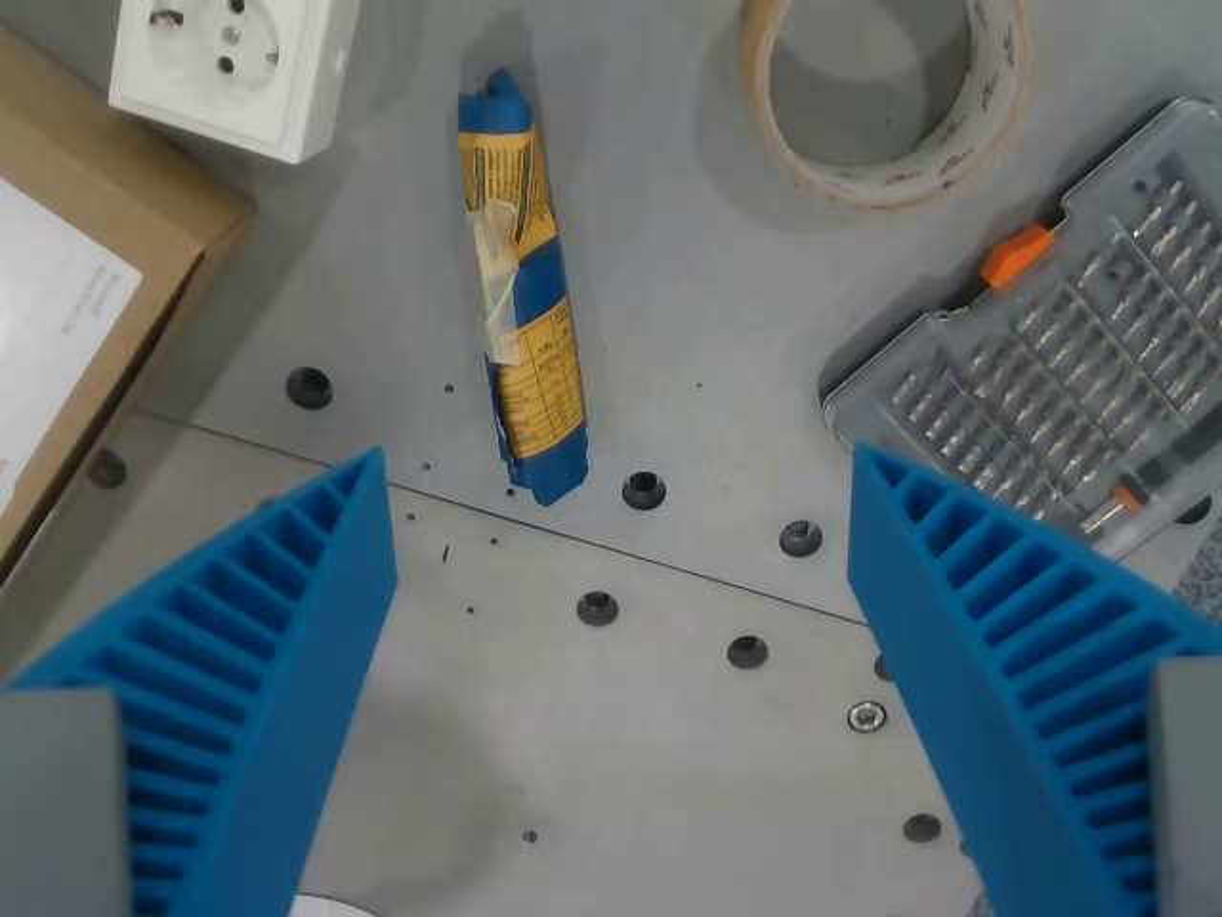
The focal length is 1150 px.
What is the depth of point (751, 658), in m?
0.51
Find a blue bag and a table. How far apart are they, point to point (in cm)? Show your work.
Blue bag: at (518, 289), depth ≈ 40.6 cm
Table: at (671, 325), depth ≈ 44.6 cm
Gap across the image ≈ 5.6 cm
Depth gap = 44.6 − 40.6 = 4.0 cm
Total distance = √(gap across the image² + depth gap²) = √(5.6² + 4.0²) = 6.9 cm
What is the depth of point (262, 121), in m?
0.36
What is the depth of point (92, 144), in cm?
37.1
